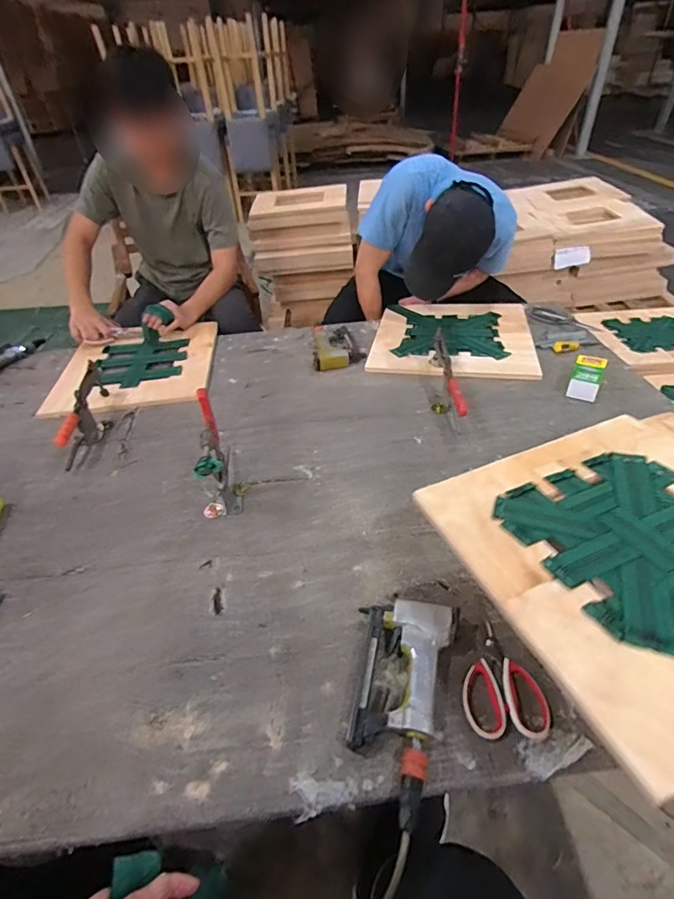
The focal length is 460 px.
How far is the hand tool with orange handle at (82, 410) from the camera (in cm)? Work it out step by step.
Endpoints: (98, 362), (66, 471)
Physical size ~ 25.4 cm
Apparent size = sqrt((98 - 66)**2 + (471 - 362)**2) = 114 px
Distance = focal length * physical size / apparent size = 460 * 25.4 / 114 = 102.5 cm
